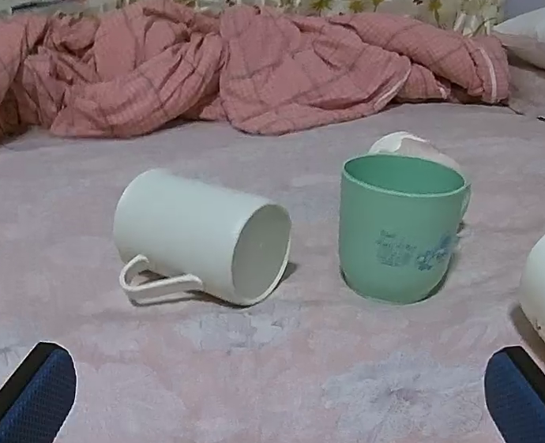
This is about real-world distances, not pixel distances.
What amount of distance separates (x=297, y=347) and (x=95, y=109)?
79.0 centimetres

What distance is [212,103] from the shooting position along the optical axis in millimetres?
1063

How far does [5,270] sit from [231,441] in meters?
0.285

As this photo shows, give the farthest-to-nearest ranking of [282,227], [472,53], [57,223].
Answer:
[472,53] > [57,223] > [282,227]

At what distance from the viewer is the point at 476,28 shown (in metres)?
1.223

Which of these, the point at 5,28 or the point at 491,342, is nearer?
the point at 491,342

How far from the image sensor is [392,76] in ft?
3.517

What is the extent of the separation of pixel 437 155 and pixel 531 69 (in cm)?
89.4

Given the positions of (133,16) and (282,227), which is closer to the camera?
(282,227)

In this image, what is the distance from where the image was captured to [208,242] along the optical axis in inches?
12.37

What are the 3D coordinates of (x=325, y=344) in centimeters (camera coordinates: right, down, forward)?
(3.1, 7.3, 28.1)

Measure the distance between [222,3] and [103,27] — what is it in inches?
14.96

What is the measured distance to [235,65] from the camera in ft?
3.397

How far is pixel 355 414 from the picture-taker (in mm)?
221

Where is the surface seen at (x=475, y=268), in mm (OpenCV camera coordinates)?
(164, 39, 366)

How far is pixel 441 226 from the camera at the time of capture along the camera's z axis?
313 mm

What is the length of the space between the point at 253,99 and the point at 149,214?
0.703 meters

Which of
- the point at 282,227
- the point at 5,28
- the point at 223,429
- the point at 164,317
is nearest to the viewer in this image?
the point at 223,429

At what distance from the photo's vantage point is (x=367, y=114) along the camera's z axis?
3.367 feet

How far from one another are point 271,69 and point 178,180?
74.7 centimetres

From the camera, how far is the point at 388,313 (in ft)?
1.025

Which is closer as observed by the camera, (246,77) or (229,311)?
(229,311)

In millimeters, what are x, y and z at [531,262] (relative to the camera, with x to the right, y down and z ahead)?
(151, 25, 254)
